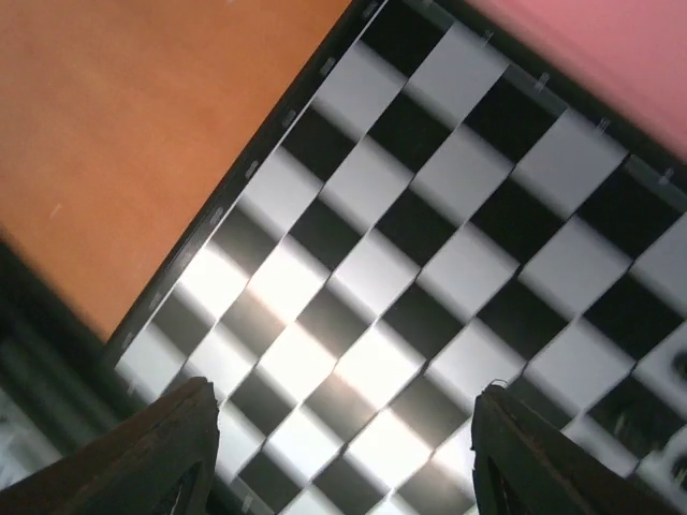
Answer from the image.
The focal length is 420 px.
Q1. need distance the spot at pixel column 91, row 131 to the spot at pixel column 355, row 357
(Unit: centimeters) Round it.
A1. 21 cm.

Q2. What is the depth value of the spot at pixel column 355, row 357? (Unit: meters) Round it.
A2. 0.21 m.

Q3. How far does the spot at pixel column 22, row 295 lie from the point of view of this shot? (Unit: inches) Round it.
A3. 11 in.

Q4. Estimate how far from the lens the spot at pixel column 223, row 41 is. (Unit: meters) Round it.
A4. 0.23 m.

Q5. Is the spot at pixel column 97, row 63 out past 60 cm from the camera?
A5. No.

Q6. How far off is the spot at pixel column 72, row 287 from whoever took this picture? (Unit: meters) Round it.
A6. 0.27 m.

